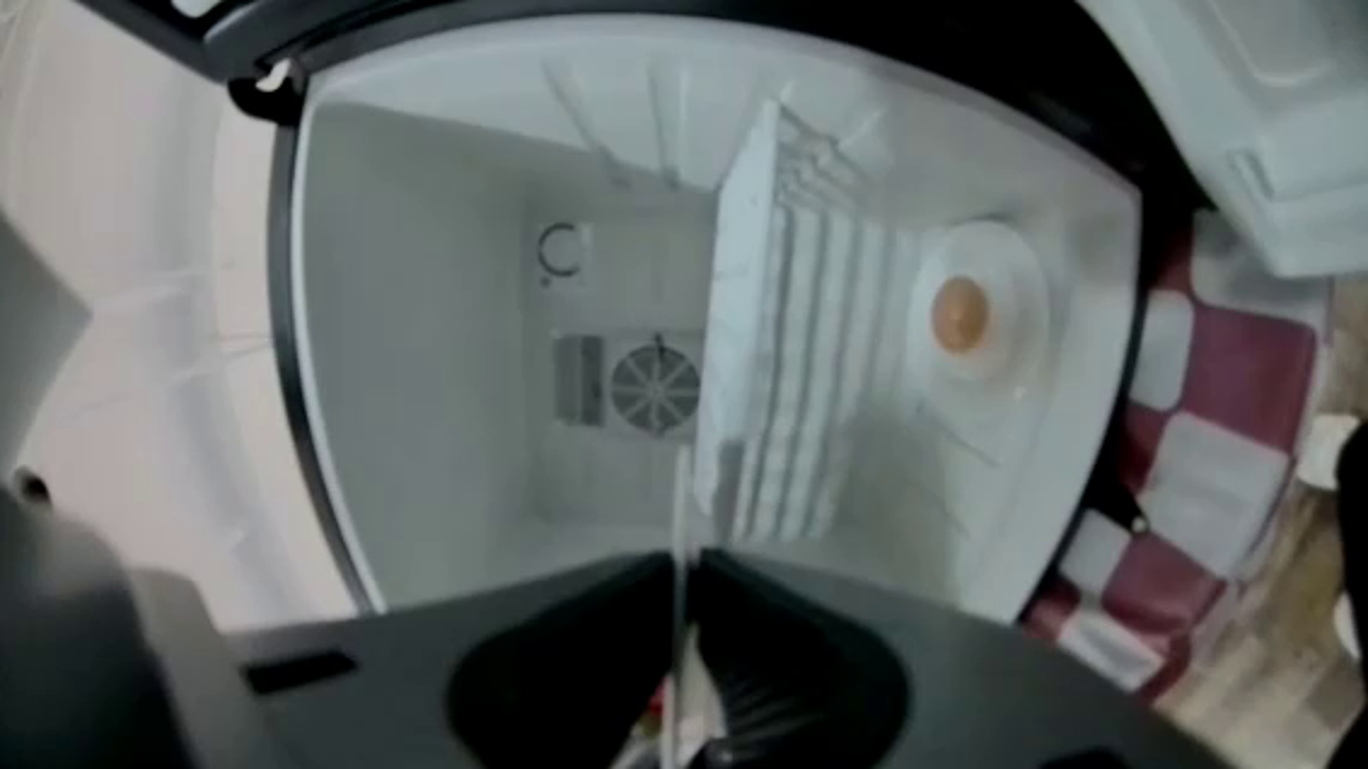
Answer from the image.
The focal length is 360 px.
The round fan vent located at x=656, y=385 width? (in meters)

About 0.082 m.

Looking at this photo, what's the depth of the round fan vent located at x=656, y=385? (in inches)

About 12.9 in.

